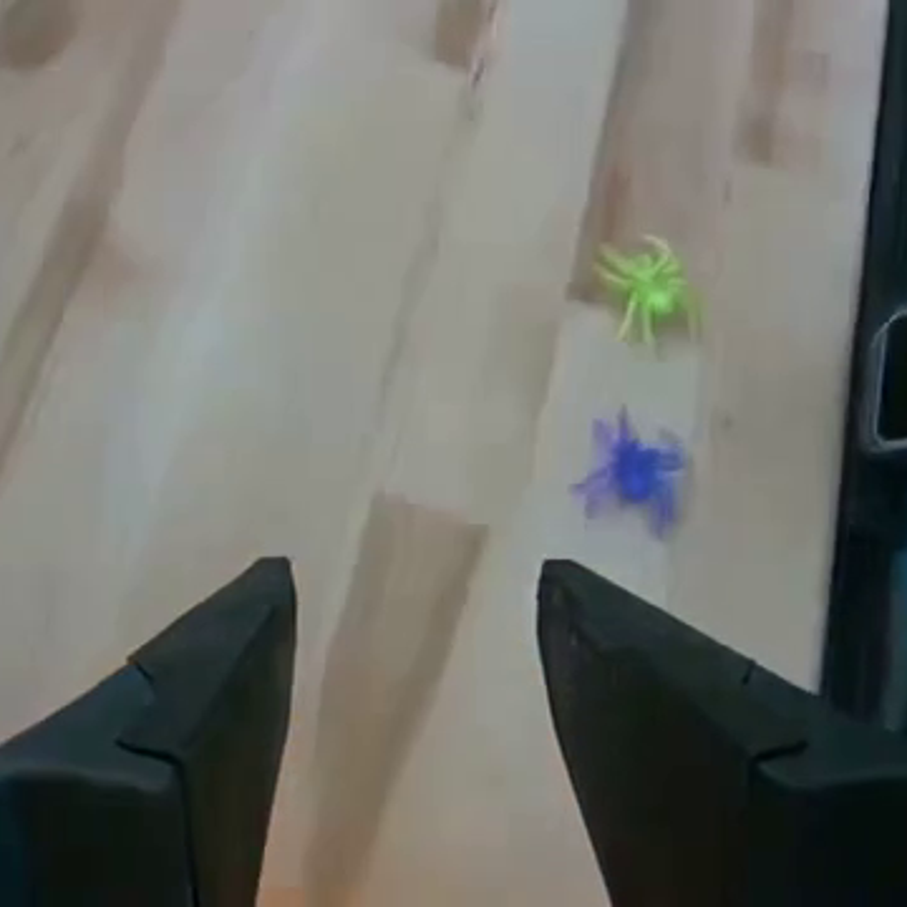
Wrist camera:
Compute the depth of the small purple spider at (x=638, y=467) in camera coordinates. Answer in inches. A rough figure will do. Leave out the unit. 9
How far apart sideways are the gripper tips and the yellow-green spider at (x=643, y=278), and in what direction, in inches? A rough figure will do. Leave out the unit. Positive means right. 3
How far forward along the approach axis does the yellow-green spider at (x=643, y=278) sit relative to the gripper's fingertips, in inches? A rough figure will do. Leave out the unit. 6
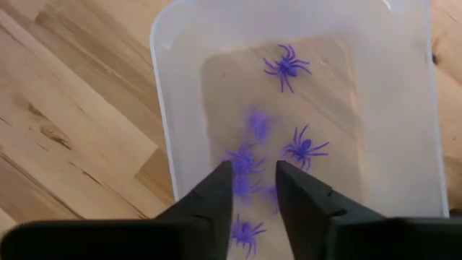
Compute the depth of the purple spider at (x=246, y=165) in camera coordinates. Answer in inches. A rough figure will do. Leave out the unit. 7
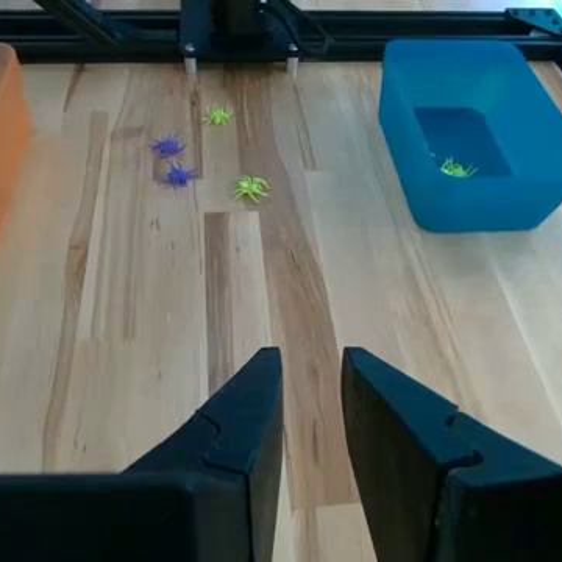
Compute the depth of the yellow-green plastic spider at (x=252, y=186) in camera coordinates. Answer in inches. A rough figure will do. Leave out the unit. 17
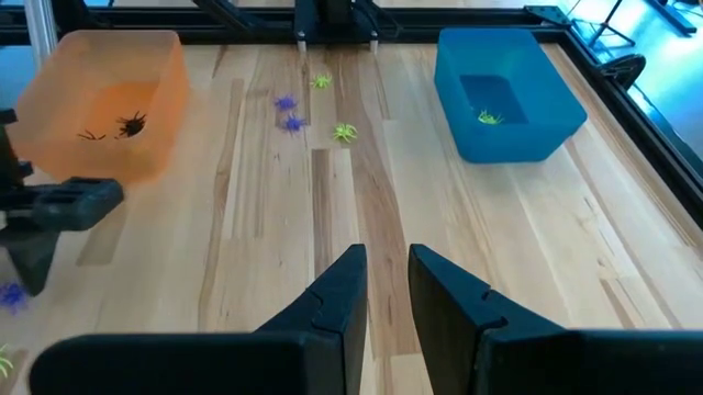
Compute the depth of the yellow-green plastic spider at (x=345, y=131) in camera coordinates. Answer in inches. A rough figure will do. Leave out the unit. 17
